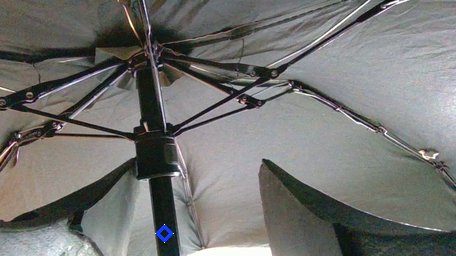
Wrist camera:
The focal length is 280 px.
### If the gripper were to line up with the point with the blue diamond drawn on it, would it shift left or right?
Left

